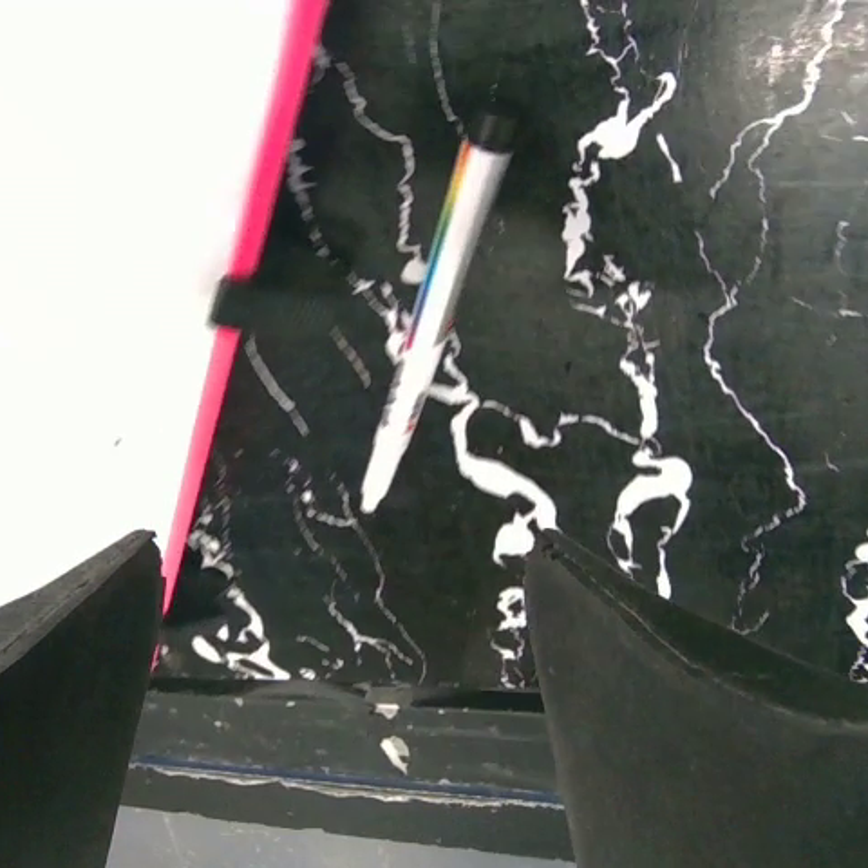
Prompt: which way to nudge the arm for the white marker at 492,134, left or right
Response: Right

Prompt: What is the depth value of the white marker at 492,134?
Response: 0.172 m

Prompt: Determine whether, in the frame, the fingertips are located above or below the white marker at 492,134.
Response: Below

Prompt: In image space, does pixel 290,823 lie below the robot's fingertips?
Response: Yes

